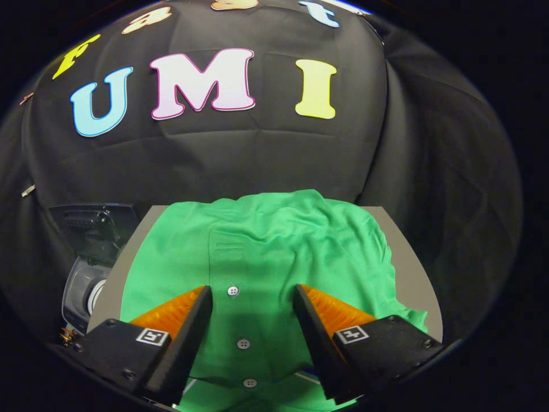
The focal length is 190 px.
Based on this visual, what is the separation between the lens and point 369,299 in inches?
4.90

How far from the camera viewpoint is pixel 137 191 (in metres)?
0.620

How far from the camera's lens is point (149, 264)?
0.143 m

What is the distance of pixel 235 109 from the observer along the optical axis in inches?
21.74

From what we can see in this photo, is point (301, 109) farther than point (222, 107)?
Yes

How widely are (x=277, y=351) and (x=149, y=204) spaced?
0.797m

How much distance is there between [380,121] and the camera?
646 millimetres

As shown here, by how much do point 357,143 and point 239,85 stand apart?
0.537 meters

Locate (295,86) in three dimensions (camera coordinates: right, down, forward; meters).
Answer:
(0.089, -0.493, 0.539)

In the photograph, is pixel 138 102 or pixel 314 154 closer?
pixel 138 102

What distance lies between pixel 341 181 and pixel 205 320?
0.835 meters

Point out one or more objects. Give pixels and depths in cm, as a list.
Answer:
- shirt (273, 252): 16.9 cm

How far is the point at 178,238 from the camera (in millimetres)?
171

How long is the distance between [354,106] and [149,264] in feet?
2.740

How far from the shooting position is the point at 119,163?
20.74 inches

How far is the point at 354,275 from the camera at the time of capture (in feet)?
0.476

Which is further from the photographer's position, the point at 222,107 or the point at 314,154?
the point at 314,154

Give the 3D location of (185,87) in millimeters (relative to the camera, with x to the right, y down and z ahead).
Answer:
(-279, -464, 450)
